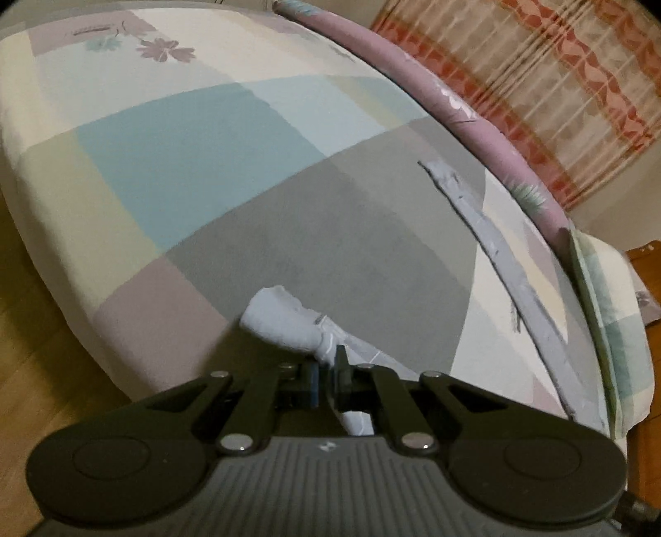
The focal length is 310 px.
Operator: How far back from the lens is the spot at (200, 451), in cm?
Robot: Roughly 5.3 cm.
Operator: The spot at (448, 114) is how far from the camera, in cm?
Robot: Roughly 79.1 cm.
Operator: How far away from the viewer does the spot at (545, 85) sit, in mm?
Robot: Roughly 1536 mm.
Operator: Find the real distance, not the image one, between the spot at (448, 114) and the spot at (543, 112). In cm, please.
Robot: Roughly 175.1 cm.
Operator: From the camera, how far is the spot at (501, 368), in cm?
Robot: Roughly 30.8 cm.
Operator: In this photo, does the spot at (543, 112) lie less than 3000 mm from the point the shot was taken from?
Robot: Yes.
